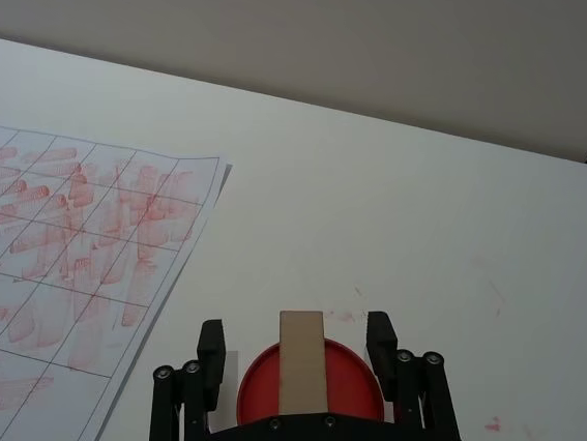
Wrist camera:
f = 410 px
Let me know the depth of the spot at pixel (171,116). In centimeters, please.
31.4cm
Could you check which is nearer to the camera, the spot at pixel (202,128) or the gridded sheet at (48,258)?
the gridded sheet at (48,258)
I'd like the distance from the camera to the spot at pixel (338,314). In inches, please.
8.6in
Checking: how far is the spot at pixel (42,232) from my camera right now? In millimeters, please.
248mm
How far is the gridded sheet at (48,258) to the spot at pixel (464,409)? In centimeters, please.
24.0cm
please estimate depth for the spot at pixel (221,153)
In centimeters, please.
29.0cm
